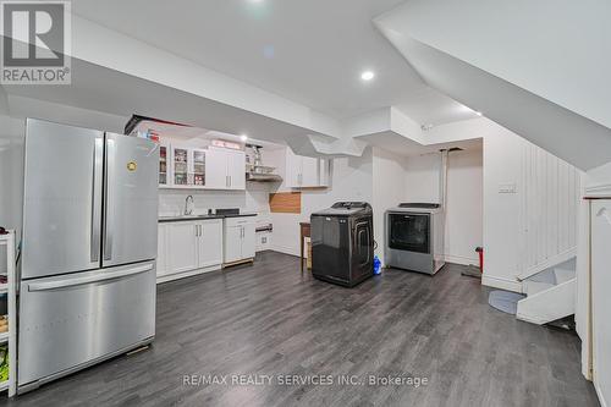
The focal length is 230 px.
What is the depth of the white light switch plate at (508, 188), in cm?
318.8
